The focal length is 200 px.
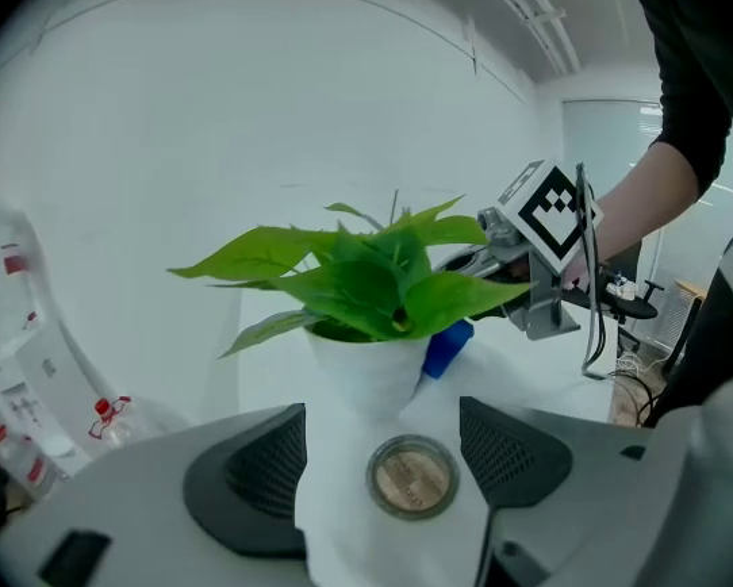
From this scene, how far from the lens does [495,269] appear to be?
0.175m

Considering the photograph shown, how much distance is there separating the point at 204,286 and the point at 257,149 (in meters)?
0.543

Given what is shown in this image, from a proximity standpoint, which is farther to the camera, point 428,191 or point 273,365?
point 428,191

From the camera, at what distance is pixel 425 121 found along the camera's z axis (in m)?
0.901

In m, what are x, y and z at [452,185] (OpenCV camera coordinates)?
(0.519, -0.674, 1.128)

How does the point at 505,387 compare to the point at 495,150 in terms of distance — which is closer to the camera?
the point at 505,387

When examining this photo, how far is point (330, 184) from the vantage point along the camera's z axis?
80.8 centimetres

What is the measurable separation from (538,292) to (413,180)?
3.337ft

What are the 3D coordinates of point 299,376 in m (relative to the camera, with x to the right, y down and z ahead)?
(-0.114, 0.139, 0.320)

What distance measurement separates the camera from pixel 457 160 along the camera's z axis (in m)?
1.086

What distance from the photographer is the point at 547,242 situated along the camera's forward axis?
122 millimetres

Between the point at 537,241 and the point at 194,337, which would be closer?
the point at 537,241

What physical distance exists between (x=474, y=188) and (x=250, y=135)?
132.6cm

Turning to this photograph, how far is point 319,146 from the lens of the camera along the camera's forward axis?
2.407 ft

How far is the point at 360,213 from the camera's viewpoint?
0.902 meters

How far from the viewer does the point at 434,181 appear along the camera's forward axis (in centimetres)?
105.8

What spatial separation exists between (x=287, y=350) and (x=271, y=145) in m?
0.757

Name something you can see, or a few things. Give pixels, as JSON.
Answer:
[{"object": "small round disc", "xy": [413, 475]}]
